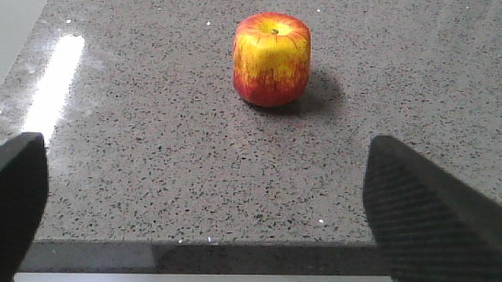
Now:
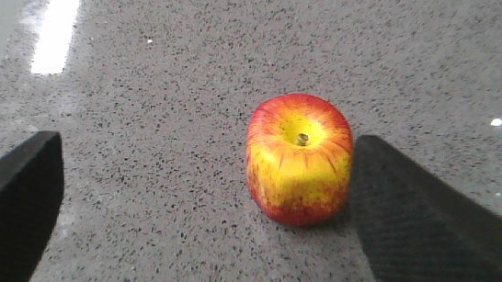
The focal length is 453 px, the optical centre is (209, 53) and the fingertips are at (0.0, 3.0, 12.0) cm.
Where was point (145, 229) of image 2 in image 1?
[153, 111]
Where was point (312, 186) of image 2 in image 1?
[280, 58]
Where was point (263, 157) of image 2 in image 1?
[245, 39]
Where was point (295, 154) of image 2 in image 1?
[269, 36]
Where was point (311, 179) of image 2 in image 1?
[279, 51]
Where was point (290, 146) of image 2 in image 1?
[266, 34]
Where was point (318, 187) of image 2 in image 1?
[284, 59]
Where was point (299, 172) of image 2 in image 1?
[271, 45]
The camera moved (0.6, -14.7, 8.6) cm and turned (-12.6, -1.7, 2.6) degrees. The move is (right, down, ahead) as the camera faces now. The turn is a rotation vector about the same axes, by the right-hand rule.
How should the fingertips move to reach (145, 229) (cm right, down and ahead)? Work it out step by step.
Same point in image 1: (153, 111)
Lens distortion: small
Without the rotation = (153, 111) rotated by (12.6, 1.7, -2.6) degrees = (167, 13)
Disparity in y = 13 - 229 = -216 px
Pixels from centre = 13 - 53 = -40 px
Depth = (focal length * move down - pixels from centre * move ahead) / disparity = (453 * (-14.7) - (-40) * 8.6) / (-216) = (-6659.1 - (-344)) / (-216) = -6315.1 / (-216) = 29.2 cm
Right of the camera = (x - centre x) * depth / focal length = (145 - 209) * 29.2 / 453 = -4.1 cm
Down from the camera = (y - centre y) * depth / focal length = (229 - 53) * 29.2 / 453 = 11.3 cm
Offset = (right, down, depth) - fingertips = (-4.1, 11.3, 29.2) - (0.0, 3.0, 12.0) = (-4.1, 8.3, 17.2) cm
Is that point where the fingertips would close? no
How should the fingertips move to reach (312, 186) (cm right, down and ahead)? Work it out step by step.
Same point in image 1: (280, 58)
Lens distortion: small
Without the rotation = (280, 58) rotated by (12.6, 1.7, -2.6) degrees = (294, -47)
Disparity in y = -47 - 186 = -233 px
Pixels from centre = -47 - 53 = -100 px
Depth = (focal length * move down - pixels from centre * move ahead) / disparity = (453 * (-14.7) - (-100) * 8.6) / (-233) = (-6659.1 - (-860)) / (-233) = -5799.1 / (-233) = 24.9 cm
Right of the camera = (x - centre x) * depth / focal length = (312 - 209) * 24.9 / 453 = 5.7 cm
Down from the camera = (y - centre y) * depth / focal length = (186 - 53) * 24.9 / 453 = 7.3 cm
Offset = (right, down, depth) - fingertips = (5.7, 7.3, 24.9) - (0.0, 3.0, 12.0) = (5.7, 4.3, 12.9) cm
Is that point where the fingertips would close? no
